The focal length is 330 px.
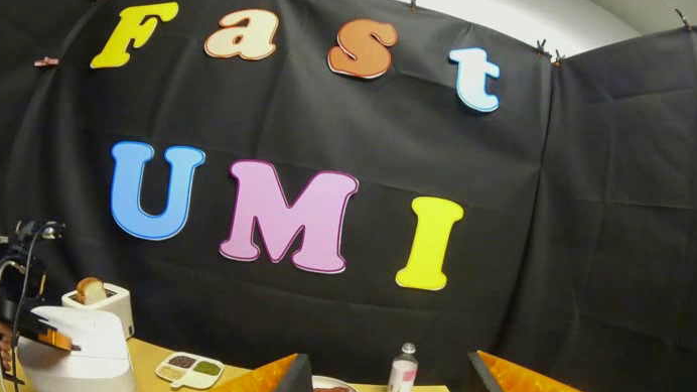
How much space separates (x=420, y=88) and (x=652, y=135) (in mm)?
775

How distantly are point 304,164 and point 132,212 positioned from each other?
55.5cm

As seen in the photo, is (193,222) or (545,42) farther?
(545,42)

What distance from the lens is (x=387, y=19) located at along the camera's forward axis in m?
0.993

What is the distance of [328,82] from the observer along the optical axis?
36.76 inches

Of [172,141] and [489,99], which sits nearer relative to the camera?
[172,141]

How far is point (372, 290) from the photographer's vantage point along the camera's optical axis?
0.889m

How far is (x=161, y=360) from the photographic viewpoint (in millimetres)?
677

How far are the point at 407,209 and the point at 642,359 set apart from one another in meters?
0.847

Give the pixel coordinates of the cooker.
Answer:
(79,369)

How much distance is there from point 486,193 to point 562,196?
276 millimetres

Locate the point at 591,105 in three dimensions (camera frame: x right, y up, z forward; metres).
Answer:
(0.859, 0.397, 0.881)

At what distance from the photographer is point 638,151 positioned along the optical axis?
0.672 meters

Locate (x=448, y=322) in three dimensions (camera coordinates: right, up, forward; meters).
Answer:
(0.307, -0.452, 0.906)

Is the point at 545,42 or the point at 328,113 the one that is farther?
the point at 545,42

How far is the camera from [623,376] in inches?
18.56

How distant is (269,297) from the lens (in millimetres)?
856

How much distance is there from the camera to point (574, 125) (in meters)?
0.936
